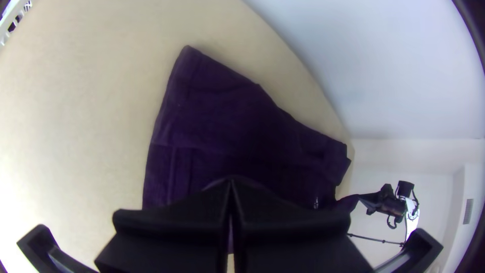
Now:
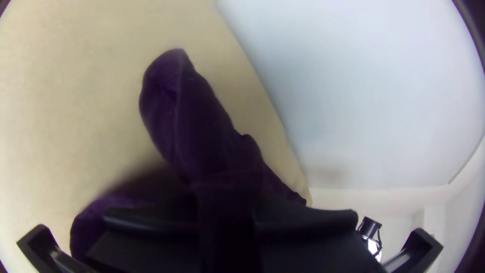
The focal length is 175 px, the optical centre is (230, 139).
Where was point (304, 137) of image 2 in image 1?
[335, 82]
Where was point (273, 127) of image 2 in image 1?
[290, 65]
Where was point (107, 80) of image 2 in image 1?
[127, 42]
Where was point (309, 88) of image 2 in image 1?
[325, 30]
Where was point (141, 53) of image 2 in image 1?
[149, 20]
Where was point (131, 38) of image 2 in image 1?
[139, 13]
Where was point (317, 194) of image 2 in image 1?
[360, 146]
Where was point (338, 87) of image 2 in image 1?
[352, 25]
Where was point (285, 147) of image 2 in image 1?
[309, 86]
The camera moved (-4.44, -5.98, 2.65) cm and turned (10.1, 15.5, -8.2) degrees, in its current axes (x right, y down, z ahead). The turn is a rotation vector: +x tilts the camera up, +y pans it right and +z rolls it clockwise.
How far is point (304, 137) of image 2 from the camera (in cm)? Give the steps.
Match in image 1: (335, 82)
Lens distortion: too large to triangulate
Depth ≈ 74.2 cm
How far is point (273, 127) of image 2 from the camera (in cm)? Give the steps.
Match in image 1: (290, 65)
Lens distortion: too large to triangulate
Depth ≈ 38.5 cm
